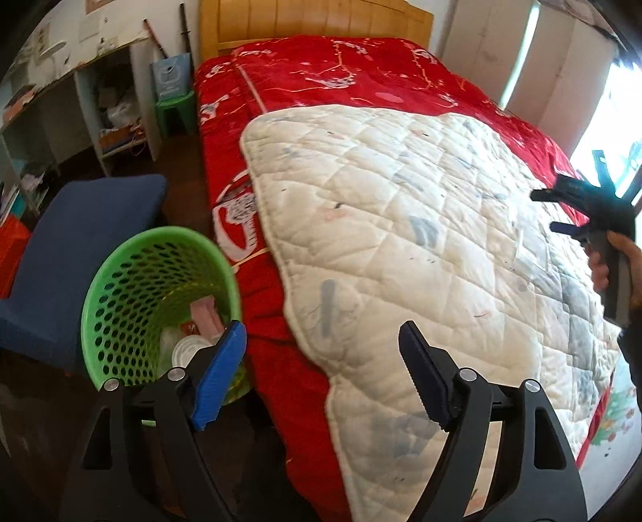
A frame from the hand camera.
which one closer to camera, the white lid at x=188, y=349 or the red bedspread at x=329, y=80?
(A) the red bedspread
(B) the white lid
Answer: B
Estimate depth: the green stool at x=174, y=108.
(A) 44.2 in
(B) 406.3 in
(C) 92.6 in
(D) 193.9 in
Answer: A
Given the white quilt at x=401, y=224 and the pink wrapper at x=204, y=317, return the one farther from the camera.
(A) the white quilt
(B) the pink wrapper
Answer: B
What distance separates the spot at pixel x=365, y=272 from the camera?
(A) 17.7 in
(B) 8.3 in
(C) 37.4 in
Answer: B
closer one? the spot at pixel x=484, y=147 / the spot at pixel x=342, y=154
(A) the spot at pixel x=484, y=147
(B) the spot at pixel x=342, y=154
Answer: B
Estimate the camera's range to the spot at pixel x=352, y=54.
(A) 57.3 in
(B) 27.7 in
(C) 82.4 in
(D) 39.8 in
Answer: D
